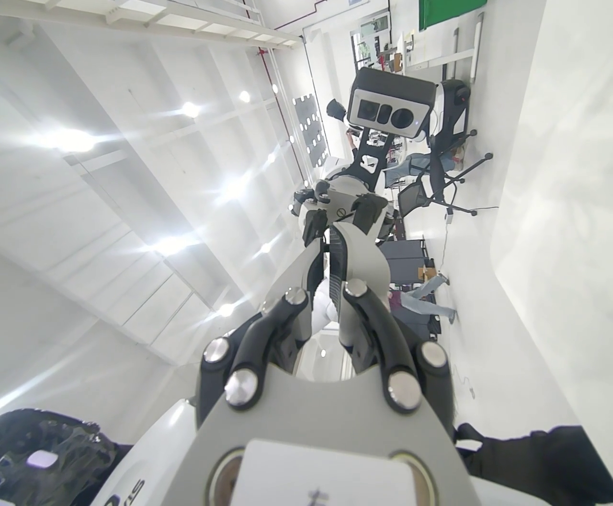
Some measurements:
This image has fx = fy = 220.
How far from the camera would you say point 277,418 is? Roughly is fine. roughly 5 centimeters
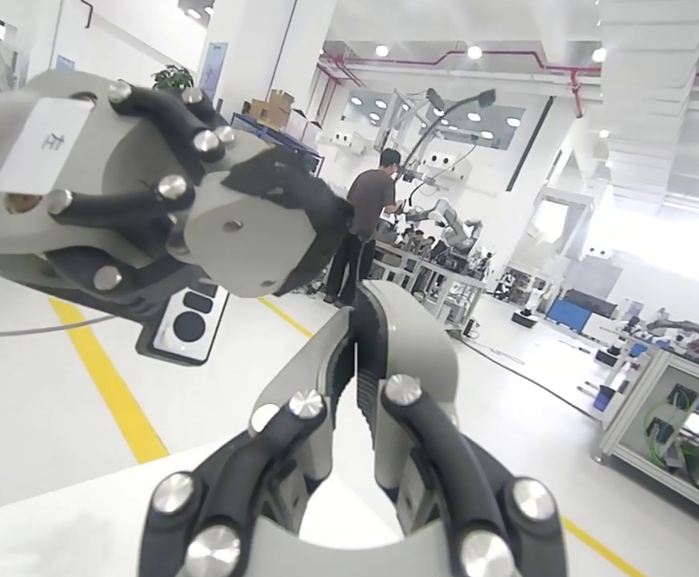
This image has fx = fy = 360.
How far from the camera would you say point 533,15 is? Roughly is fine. roughly 494 centimeters
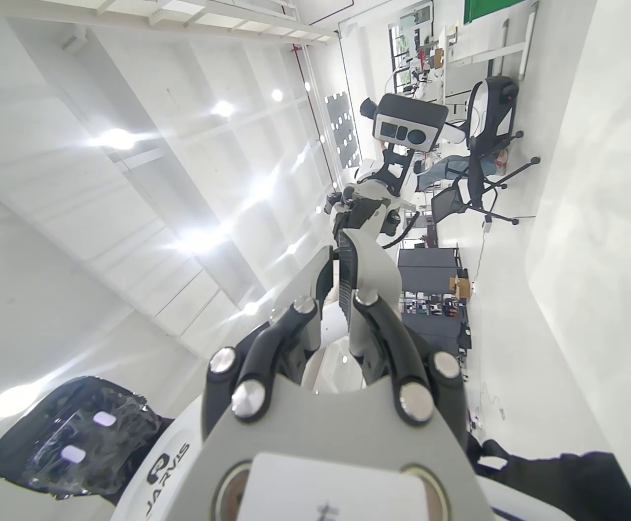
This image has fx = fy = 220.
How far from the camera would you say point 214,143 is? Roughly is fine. roughly 347 centimeters
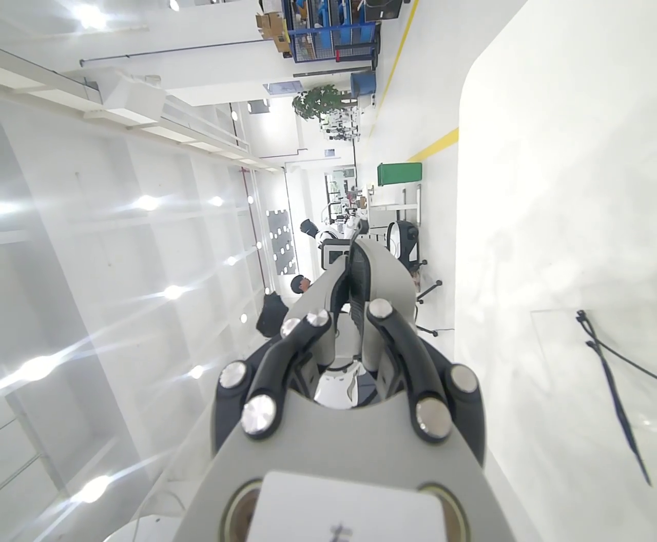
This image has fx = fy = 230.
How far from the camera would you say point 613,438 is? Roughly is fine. roughly 17 centimeters
